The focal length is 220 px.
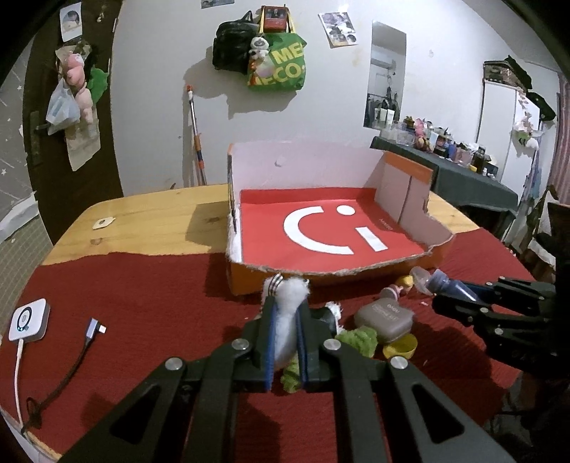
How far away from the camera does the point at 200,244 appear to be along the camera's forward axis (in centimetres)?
28.4

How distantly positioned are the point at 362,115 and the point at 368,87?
22.1 cm

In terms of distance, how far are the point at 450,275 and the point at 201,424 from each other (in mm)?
324

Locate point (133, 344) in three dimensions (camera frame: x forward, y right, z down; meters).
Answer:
(0.151, -0.140, 0.090)

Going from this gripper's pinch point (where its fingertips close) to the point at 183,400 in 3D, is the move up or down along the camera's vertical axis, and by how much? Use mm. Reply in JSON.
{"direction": "down", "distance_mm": 17}

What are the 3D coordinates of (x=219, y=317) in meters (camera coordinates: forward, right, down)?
(0.188, -0.060, 0.065)

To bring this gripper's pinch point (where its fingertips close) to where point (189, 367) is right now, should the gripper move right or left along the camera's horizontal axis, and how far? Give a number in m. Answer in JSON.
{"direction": "left", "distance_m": 0.036}

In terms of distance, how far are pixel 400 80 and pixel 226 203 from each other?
1595mm

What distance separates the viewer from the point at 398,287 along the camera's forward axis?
20.7 cm

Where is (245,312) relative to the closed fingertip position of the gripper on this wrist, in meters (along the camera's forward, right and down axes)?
(0.065, -0.037, 0.026)

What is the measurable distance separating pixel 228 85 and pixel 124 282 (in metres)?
1.30

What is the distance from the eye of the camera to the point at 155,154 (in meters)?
1.20

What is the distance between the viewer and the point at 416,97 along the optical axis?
43.53 inches

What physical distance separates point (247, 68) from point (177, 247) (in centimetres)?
116.6

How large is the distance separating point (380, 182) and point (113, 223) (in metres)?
0.53

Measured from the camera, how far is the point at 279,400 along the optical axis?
0.13m

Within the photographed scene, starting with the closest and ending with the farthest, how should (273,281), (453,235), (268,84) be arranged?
(273,281) → (453,235) → (268,84)

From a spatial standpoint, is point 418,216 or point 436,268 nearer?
point 436,268

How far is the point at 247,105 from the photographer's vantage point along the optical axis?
1117 millimetres

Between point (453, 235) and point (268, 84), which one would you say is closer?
point (453, 235)

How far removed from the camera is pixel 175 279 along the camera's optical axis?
223mm

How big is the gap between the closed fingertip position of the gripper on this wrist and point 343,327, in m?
0.09

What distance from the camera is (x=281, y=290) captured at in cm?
11.3

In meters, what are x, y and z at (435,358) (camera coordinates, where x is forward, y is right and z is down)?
(0.149, 0.140, 0.104)

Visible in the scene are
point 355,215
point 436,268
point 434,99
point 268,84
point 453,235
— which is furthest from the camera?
point 434,99

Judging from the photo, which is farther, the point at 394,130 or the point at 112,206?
the point at 394,130

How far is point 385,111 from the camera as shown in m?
1.20
